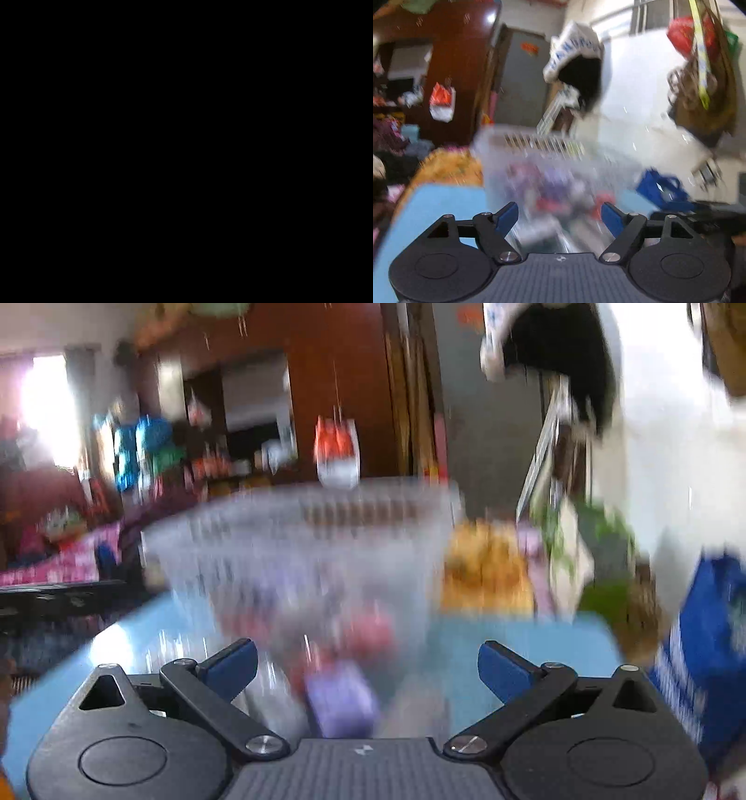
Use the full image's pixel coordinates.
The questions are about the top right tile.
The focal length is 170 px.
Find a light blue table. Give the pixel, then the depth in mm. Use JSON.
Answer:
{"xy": [438, 205], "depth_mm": 252}

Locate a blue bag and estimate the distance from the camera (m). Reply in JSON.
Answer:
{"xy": [662, 188], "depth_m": 0.702}

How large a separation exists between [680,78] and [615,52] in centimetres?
86.4

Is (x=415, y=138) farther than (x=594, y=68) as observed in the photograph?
Yes

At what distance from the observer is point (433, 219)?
0.710 feet

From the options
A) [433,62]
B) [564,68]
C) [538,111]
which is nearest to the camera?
[564,68]

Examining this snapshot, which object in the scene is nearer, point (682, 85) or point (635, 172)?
point (635, 172)

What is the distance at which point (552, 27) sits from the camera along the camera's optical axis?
228.2 cm

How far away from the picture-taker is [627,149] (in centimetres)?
103.2

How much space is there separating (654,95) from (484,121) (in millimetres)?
2199

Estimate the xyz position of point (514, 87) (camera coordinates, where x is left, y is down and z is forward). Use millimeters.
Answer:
(693, -1201, 2394)

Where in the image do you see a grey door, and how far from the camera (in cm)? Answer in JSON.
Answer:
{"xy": [522, 84], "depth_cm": 242.1}

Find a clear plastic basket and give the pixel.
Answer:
(536, 154)

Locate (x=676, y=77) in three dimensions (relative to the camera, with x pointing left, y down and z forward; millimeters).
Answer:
(-474, -359, 517)

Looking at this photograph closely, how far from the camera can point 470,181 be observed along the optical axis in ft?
2.634

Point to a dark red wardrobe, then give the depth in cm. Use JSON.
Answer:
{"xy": [450, 70], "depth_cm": 167.8}

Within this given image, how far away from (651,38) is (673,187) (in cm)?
94.2

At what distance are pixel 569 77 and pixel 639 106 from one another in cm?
59.0

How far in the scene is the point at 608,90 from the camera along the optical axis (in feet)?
4.003

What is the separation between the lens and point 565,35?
1.050 m

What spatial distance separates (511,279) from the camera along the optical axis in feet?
0.157

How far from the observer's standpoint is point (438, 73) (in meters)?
1.628
